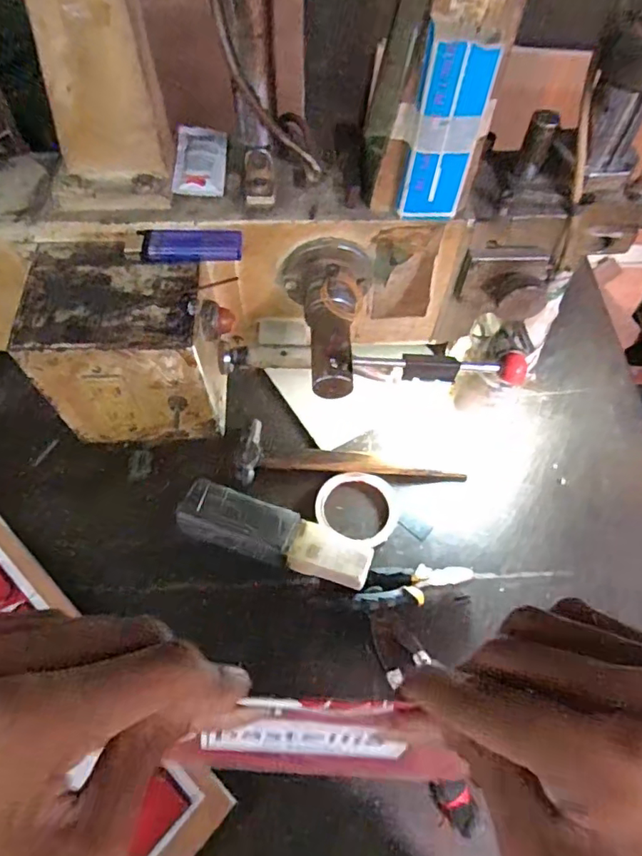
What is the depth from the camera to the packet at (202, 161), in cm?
41.2
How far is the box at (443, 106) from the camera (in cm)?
33.8
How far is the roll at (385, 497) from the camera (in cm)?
61.9
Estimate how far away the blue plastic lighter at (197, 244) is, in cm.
38.2
